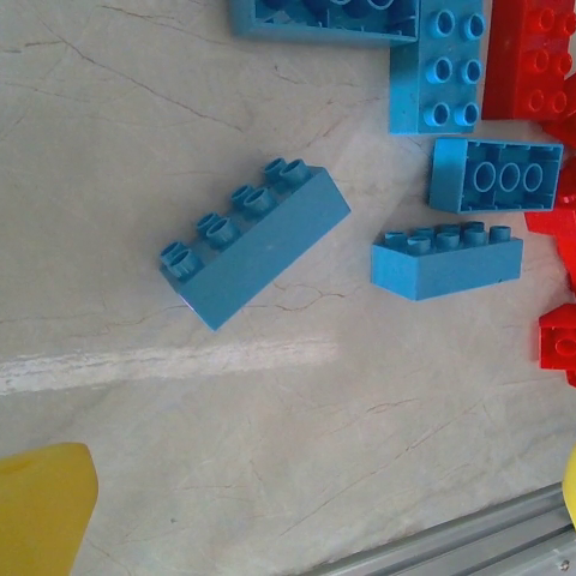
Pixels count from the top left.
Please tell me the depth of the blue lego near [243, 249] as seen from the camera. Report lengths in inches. 5.9
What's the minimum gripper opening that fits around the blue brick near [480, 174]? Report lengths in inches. 1.2
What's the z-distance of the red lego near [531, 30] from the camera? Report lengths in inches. 7.8
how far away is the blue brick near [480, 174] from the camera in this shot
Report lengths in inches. 8.3
